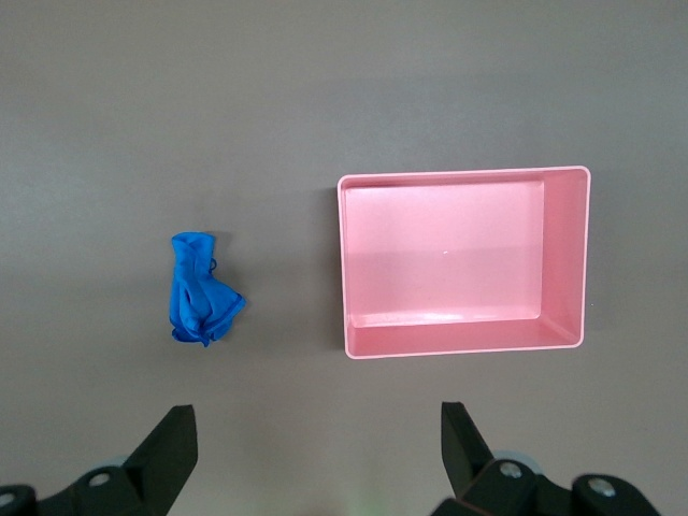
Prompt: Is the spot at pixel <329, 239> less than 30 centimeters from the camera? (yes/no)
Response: no

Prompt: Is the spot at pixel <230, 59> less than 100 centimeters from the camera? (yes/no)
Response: yes

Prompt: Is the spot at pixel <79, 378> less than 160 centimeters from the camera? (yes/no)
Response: yes

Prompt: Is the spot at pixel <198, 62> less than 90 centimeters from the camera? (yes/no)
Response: yes

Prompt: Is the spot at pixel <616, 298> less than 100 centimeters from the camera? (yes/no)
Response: yes

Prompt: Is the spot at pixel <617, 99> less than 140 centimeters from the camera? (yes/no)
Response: yes

